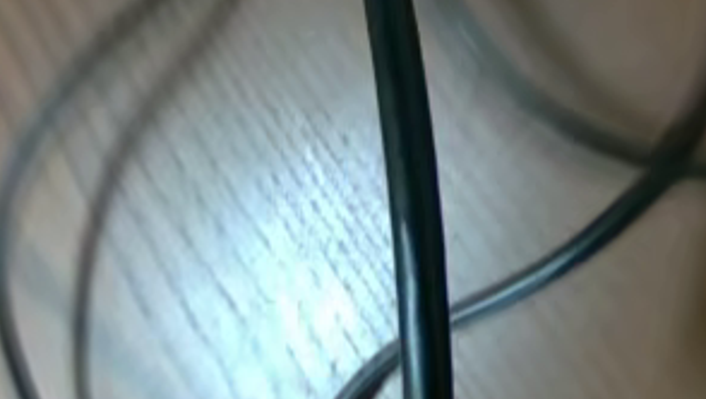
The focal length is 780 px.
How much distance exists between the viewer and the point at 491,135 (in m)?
0.16

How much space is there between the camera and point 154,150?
189 mm

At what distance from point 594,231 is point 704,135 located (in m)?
0.03

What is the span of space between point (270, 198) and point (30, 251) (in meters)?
0.07

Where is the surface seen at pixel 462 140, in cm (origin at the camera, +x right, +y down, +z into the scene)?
(2.3, -1.2, 15.8)

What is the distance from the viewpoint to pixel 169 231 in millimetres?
190

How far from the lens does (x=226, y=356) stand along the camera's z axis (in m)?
0.19

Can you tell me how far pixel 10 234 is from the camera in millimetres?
210

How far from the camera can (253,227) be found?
0.18 m

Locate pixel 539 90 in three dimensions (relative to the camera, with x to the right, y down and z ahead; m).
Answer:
(0.037, -0.021, 0.151)

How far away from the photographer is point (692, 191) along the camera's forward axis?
14.1cm

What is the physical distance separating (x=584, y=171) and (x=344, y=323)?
6.2cm

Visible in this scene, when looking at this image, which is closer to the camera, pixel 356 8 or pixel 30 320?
pixel 356 8

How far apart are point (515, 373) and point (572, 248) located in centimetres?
2.9

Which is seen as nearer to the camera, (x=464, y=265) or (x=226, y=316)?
(x=464, y=265)

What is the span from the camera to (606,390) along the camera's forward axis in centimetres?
15.1

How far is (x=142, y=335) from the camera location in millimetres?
196

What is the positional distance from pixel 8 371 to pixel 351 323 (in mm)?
104

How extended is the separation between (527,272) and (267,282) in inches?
2.36

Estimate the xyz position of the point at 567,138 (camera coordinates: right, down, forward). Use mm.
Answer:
(42, -12, 150)

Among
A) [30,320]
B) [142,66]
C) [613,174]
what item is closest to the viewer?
[613,174]

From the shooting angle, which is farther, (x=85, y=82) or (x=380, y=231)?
(x=85, y=82)

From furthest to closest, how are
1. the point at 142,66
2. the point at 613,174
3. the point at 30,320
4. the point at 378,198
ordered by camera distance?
the point at 30,320, the point at 142,66, the point at 378,198, the point at 613,174
